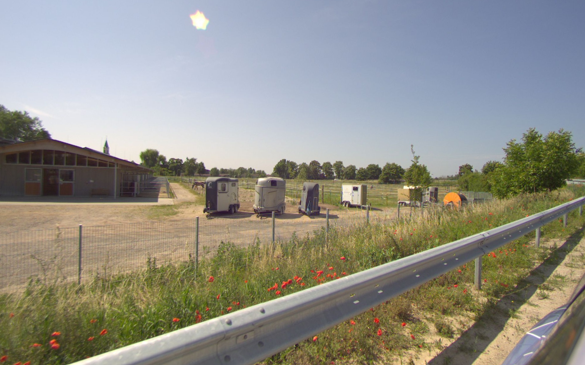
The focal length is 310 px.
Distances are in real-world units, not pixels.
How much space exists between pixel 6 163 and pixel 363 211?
36.9 meters

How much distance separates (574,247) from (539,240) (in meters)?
0.68

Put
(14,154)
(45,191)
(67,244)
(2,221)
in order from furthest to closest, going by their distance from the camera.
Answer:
(45,191), (14,154), (2,221), (67,244)

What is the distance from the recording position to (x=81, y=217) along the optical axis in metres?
19.8

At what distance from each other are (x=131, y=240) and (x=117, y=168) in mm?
23088

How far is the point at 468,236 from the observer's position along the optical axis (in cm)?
717

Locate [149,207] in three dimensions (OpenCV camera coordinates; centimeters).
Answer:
(-1233, 206, 2654)

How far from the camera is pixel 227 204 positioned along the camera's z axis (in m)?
22.9

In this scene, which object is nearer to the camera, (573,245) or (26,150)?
(573,245)

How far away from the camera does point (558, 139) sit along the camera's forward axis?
59.8 ft

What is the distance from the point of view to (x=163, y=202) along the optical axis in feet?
97.7

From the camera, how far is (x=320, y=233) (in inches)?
442

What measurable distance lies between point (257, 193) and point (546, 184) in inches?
724

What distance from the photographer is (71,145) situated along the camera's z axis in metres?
28.9

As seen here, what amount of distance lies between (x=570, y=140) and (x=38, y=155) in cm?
4723

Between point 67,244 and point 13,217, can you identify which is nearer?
point 67,244

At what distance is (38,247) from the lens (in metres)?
11.7

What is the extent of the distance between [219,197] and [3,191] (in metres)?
23.5

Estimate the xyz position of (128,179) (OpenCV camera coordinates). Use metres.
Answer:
(-19.37, -0.39, 36.41)

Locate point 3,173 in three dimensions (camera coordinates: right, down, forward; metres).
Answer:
(-27.65, -0.80, 29.29)

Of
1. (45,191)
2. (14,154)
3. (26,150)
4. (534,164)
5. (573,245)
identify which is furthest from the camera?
(45,191)

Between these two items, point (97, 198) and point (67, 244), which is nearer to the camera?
point (67, 244)

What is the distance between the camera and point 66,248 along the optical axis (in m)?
11.6
